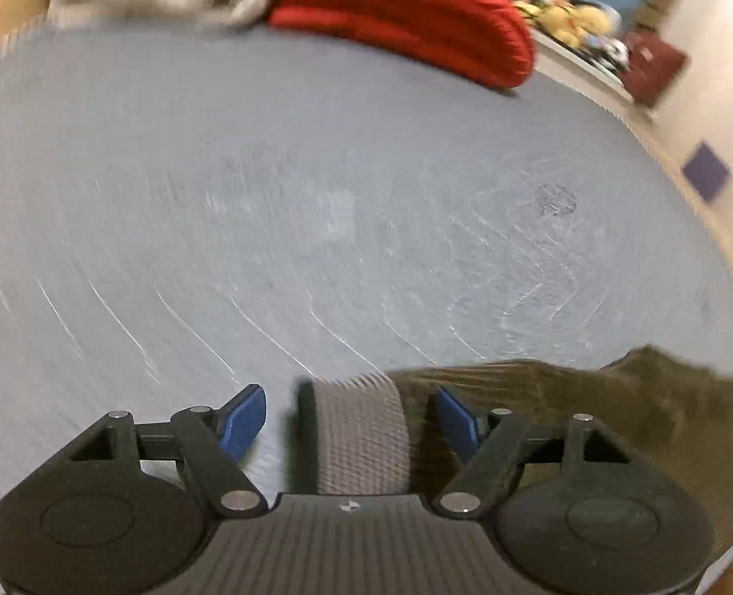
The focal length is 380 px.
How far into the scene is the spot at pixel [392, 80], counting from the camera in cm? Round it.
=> around 60 cm
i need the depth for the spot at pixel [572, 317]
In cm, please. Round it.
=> around 36 cm
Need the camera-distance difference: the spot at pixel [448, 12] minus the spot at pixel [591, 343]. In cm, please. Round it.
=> around 19 cm
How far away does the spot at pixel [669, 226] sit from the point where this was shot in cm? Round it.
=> around 69 cm
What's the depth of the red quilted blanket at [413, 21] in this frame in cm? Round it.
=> around 57 cm
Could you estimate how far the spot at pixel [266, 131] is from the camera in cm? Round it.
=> around 39 cm
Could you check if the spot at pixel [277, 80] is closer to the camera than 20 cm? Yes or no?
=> no
